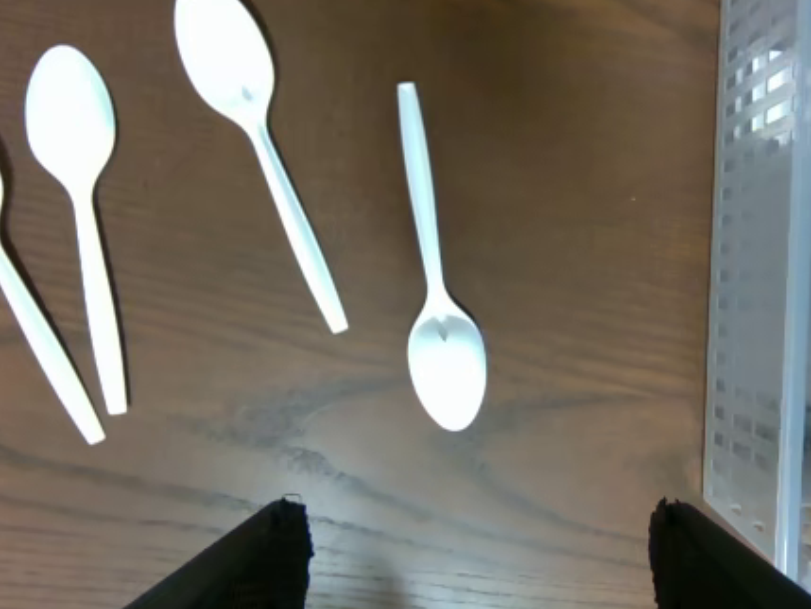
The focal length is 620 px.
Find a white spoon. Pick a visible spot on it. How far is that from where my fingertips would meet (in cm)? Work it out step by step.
Where the fingertips would meet: at (467, 534), depth ≈ 9.5 cm
White spoon: at (445, 352), depth ≈ 30.0 cm
Ahead = object depth - fingertip depth = 30.0 - 9.5 = 20.5 cm
Right of the fingertips ≈ -1.3 cm
Down from the fingertips ≈ -1.6 cm
Total distance = √(ahead² + right² + down²) = √(20.5² + (-1.3)² + (-1.6)²) = 20.6 cm
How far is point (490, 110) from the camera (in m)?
0.30
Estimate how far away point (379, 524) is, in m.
0.30
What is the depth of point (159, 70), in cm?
28.0
